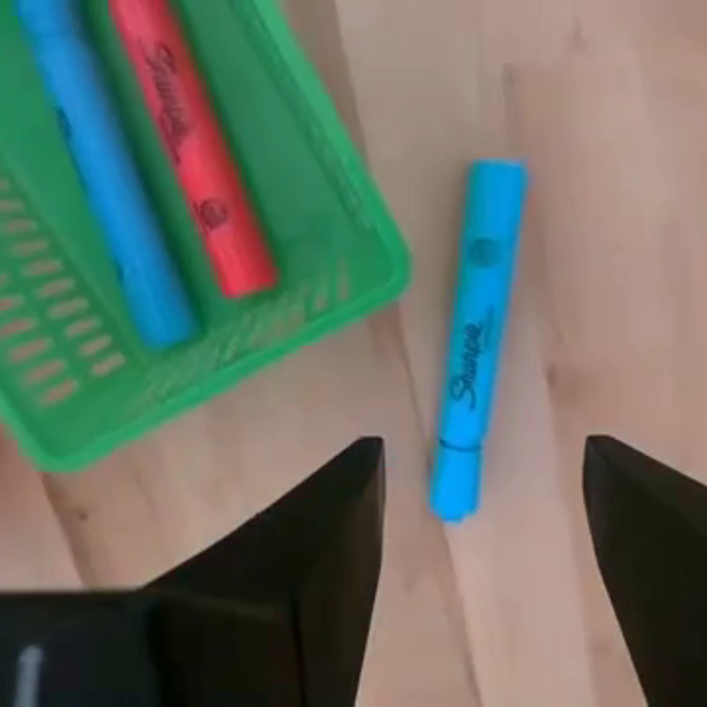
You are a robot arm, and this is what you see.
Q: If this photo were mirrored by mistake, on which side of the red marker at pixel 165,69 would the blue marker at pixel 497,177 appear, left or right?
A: left
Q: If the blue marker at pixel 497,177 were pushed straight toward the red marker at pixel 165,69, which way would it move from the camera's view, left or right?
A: left
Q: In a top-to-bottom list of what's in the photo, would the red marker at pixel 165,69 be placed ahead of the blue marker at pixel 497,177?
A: yes
